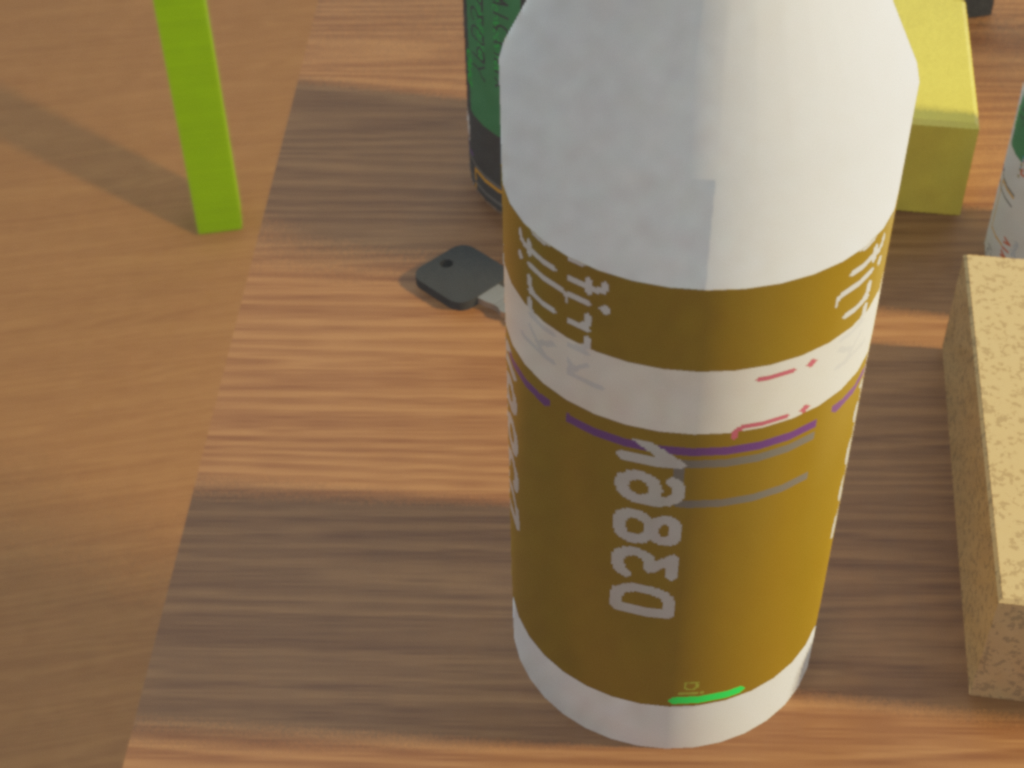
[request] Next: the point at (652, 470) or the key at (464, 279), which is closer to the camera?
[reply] The point at (652, 470).
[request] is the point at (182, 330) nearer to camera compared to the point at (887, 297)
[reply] No.
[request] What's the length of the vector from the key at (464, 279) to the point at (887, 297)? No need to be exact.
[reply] Roughly 12 centimeters.
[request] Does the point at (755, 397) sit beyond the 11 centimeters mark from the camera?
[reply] Yes.
